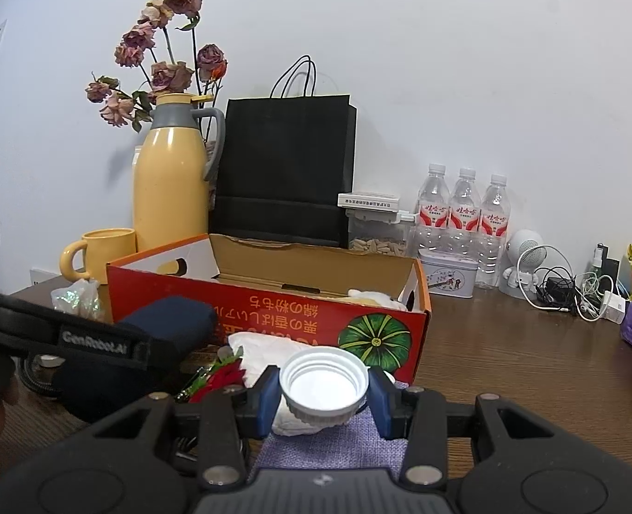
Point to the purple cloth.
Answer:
(328, 445)

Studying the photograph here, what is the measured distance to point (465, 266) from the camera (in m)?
0.543

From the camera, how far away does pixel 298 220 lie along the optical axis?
620 mm

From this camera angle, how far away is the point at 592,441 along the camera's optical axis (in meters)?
0.182

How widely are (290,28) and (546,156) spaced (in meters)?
0.623

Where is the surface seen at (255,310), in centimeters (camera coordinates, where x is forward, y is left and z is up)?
(28.7, 5.1, -4.5)

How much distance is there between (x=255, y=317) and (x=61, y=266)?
0.361 metres

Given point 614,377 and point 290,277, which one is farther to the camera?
point 290,277

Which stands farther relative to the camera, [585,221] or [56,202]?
[56,202]

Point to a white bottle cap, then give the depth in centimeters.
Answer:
[324,382], 12.8 centimeters

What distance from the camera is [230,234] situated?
25.99 inches

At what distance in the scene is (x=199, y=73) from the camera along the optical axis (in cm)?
55.3

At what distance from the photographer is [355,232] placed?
59.2 centimetres

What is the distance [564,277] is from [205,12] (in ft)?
3.445

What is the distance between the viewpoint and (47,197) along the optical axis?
93.9cm

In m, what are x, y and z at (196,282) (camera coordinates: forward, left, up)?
(0.295, 0.107, -0.021)

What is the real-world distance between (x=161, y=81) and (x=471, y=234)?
652 mm

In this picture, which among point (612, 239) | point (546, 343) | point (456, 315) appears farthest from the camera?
point (612, 239)

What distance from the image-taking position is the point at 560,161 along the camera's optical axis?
576 mm
